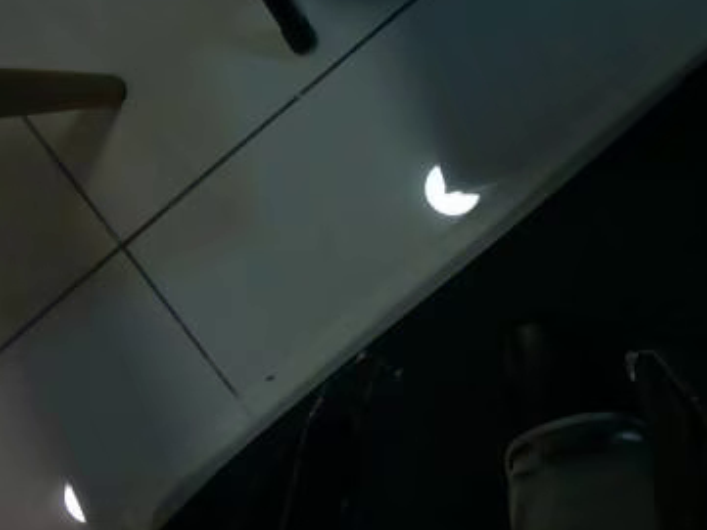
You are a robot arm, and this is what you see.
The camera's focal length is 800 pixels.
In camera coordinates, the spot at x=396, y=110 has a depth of 69.2 cm.
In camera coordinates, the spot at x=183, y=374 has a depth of 74.1 cm.
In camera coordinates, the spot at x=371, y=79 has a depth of 69.6 cm.
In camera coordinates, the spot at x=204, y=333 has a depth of 73.6 cm.
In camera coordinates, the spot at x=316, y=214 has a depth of 71.0 cm.
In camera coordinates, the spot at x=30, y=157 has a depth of 76.0 cm.
